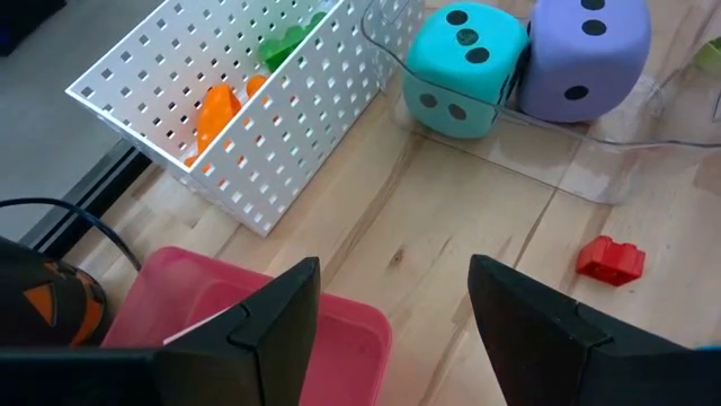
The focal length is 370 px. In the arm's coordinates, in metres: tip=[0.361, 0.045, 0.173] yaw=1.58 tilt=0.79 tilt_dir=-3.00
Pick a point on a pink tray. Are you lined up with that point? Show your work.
Pink tray: pixel (188, 285)
Going straight down, the gripper lands at: (410, 334)
Offset right in the picture ≈ -0.186 m
Offset up in the picture ≈ 0.041 m
Picture right, in the arm's axes = (cos(yaw), sin(yaw)) = (cos(1.58), sin(1.58)) = (-0.009, 1.000)
Picture up, in the arm's axes = (-sin(yaw), cos(yaw)) = (-1.000, -0.009)
Move = offset right · picture right + offset up · picture up = -0.186 · (-0.009, 1.000) + 0.041 · (-1.000, -0.009) = (-0.039, -0.186) m
Target = tip + move = (0.361, 0.045) + (-0.039, -0.186) = (0.322, -0.141) m
Length of the move = √((-0.039)² + (-0.186)²) = 0.190 m
Lined up (within 0.02 m)? 0.190 ≥ 0.02, so no
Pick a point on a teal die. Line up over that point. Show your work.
Teal die: pixel (466, 55)
Going straight down, the gripper lands at: (410, 334)
Offset right in the picture ≈ 0.055 m
Offset up in the picture ≈ 0.191 m
Picture right, in the arm's axes = (cos(yaw), sin(yaw)) = (cos(1.58), sin(1.58)) = (-0.009, 1.000)
Picture up, in the arm's axes = (-sin(yaw), cos(yaw)) = (-1.000, -0.009)
Move = offset right · picture right + offset up · picture up = 0.055 · (-0.009, 1.000) + 0.191 · (-1.000, -0.009) = (-0.191, 0.053) m
Target = tip + move = (0.361, 0.045) + (-0.191, 0.053) = (0.170, 0.098) m
Length of the move = √((-0.191)² + 0.053²) = 0.198 m
Lined up before moving (within 0.02 m)? 0.198 ≥ 0.02, so no
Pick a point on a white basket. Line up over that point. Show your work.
White basket: pixel (188, 50)
Going straight down, the gripper lands at: (410, 334)
Offset right in the picture ≈ -0.186 m
Offset up in the picture ≈ 0.239 m
Picture right, in the arm's axes = (cos(yaw), sin(yaw)) = (cos(1.58), sin(1.58)) = (-0.009, 1.000)
Picture up, in the arm's axes = (-sin(yaw), cos(yaw)) = (-1.000, -0.009)
Move = offset right · picture right + offset up · picture up = -0.186 · (-0.009, 1.000) + 0.239 · (-1.000, -0.009) = (-0.237, -0.188) m
Target = tip + move = (0.361, 0.045) + (-0.237, -0.188) = (0.124, -0.143) m
Length of the move = √((-0.237)² + (-0.188)²) = 0.303 m
Lined up before moving (within 0.02 m)? 0.303 ≥ 0.02, so no
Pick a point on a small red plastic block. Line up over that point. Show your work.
Small red plastic block: pixel (610, 263)
Going straight down, the gripper lands at: (410, 334)
Offset right in the picture ≈ 0.140 m
Offset up in the picture ≈ 0.041 m
Picture right, in the arm's axes = (cos(yaw), sin(yaw)) = (cos(1.58), sin(1.58)) = (-0.009, 1.000)
Picture up, in the arm's axes = (-sin(yaw), cos(yaw)) = (-1.000, -0.009)
Move = offset right · picture right + offset up · picture up = 0.140 · (-0.009, 1.000) + 0.041 · (-1.000, -0.009) = (-0.042, 0.140) m
Target = tip + move = (0.361, 0.045) + (-0.042, 0.140) = (0.319, 0.185) m
Length of the move = √((-0.042)² + 0.140²) = 0.146 m
Lined up before moving (within 0.02 m)? 0.146 ≥ 0.02, so no
